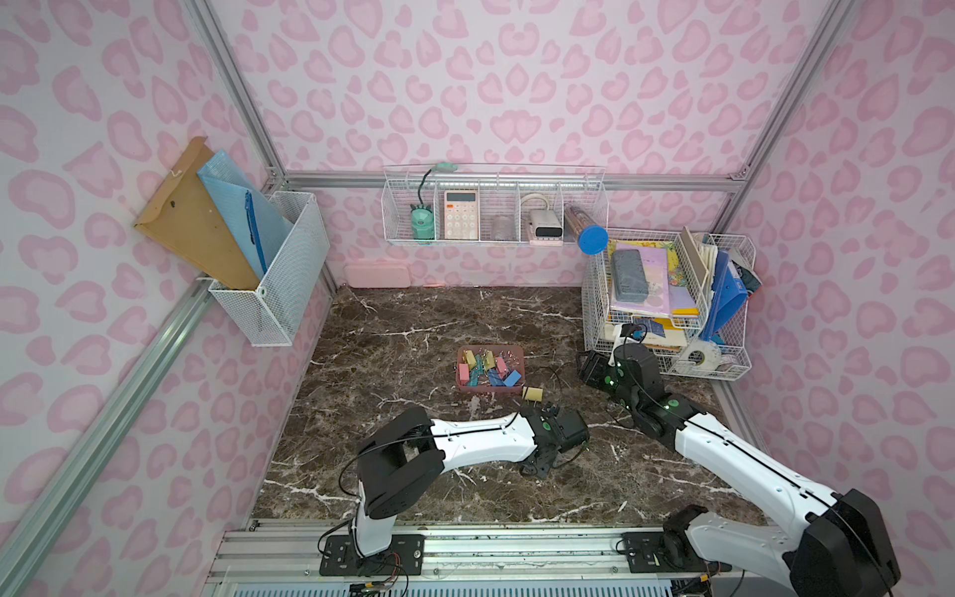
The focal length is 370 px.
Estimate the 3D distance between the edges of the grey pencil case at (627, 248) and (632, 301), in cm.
16.1
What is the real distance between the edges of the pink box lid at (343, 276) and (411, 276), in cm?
22.2
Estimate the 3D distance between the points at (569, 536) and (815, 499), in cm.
47.7
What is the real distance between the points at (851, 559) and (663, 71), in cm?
88.8
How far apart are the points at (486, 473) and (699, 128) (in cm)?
95.6
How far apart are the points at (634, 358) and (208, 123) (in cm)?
92.5
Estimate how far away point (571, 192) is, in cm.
97.8
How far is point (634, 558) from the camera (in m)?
0.738
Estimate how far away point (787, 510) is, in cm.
43.3
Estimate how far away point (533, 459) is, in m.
0.611
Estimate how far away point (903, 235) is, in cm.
63.4
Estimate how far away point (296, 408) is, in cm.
96.8
